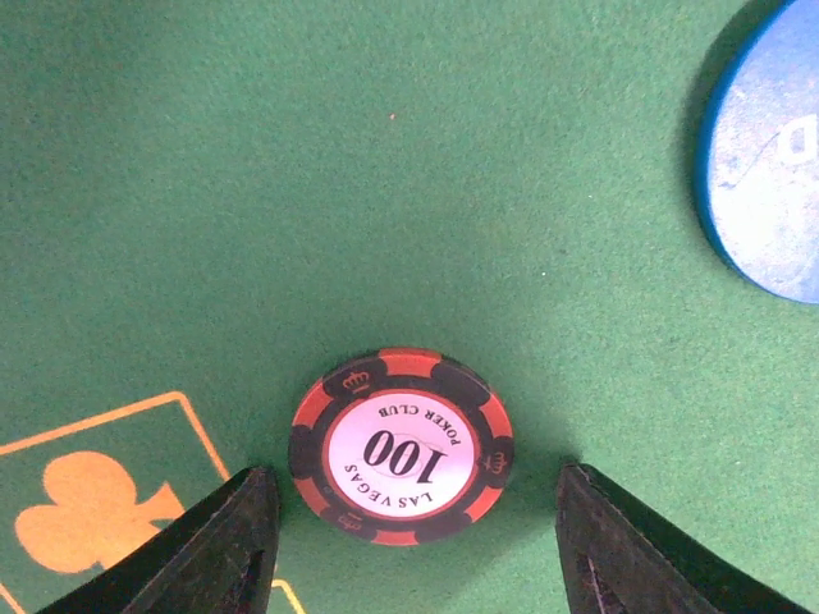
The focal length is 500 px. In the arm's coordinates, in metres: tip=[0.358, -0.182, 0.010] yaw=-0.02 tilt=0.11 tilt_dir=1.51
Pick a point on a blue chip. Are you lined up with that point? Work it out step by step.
Blue chip: at (758, 165)
Spot straight below the gripper: (418, 494)
Offset right in the picture ≈ 0.050 m
Offset up in the picture ≈ 0.060 m
Picture right, in the arm's axes = (cos(yaw), sin(yaw)) = (cos(-0.02), sin(-0.02)) = (1.000, -0.020)
Picture up, in the arm's axes = (-sin(yaw), cos(yaw)) = (0.020, 1.000)
Move = offset right × picture right + offset up × picture up = 0.050 × (1.000, -0.020) + 0.060 × (0.020, 1.000) = (0.051, 0.059) m
Goal = tip + move = (0.358, -0.182) + (0.051, 0.059) = (0.409, -0.123) m
Distance to move = √(0.051² + 0.059²) = 0.078 m
Lined up (within 0.02 m)? 0.078 ≥ 0.02, so no
